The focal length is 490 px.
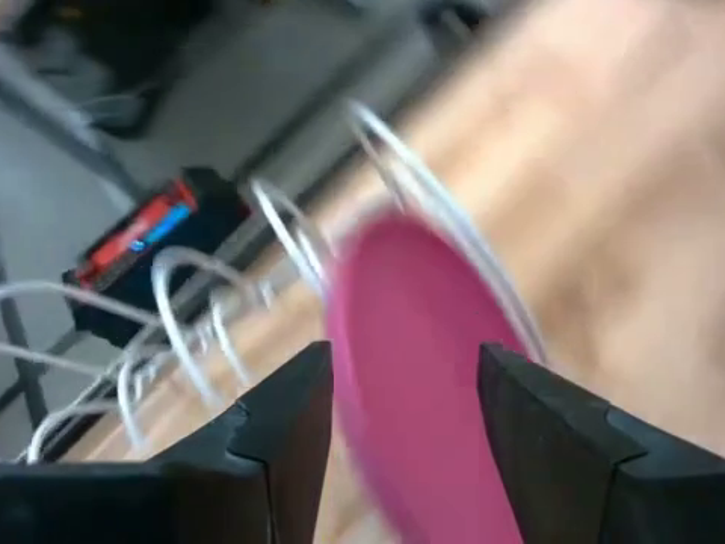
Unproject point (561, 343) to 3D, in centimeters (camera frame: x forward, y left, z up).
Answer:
(34.8, -14.2, -5.1)

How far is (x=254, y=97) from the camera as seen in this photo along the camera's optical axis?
194.0 centimetres

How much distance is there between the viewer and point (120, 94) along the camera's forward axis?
2.01m

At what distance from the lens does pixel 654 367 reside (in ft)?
1.05

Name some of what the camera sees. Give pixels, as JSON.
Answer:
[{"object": "pink plate", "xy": [426, 377]}]

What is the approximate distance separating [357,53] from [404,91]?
149.2 cm

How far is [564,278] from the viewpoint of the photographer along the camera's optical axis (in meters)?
0.37

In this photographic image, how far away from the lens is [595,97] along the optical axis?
423 mm

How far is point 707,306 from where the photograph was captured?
324 millimetres

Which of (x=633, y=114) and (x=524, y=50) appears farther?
(x=524, y=50)

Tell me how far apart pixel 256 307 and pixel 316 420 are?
0.39 metres

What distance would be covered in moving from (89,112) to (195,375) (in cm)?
202.8

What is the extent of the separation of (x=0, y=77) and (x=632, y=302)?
197.7 cm

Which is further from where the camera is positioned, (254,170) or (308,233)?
(254,170)

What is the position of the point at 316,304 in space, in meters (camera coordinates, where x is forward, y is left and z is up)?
(0.438, 0.041, -0.029)

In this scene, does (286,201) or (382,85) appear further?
(382,85)

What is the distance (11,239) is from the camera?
2.12 meters

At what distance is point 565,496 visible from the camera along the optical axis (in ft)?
0.23
